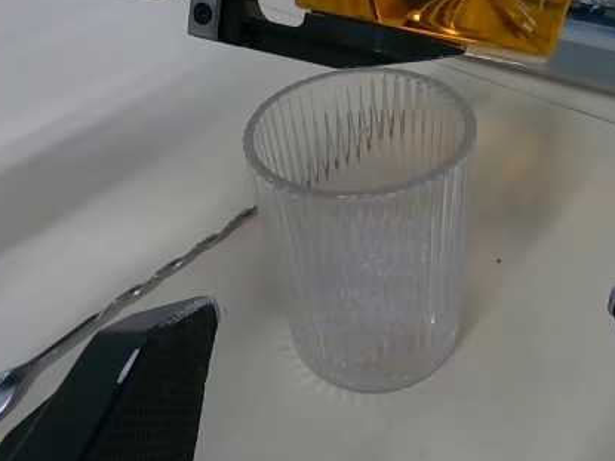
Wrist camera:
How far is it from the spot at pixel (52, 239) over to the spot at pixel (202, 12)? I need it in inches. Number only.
5.7
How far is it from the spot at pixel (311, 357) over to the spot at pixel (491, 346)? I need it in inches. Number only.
2.7
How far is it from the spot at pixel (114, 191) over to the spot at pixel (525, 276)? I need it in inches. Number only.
8.2
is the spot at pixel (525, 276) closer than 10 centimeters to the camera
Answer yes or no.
no
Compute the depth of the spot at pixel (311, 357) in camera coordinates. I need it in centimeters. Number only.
21.3
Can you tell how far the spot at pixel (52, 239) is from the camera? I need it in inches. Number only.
11.4
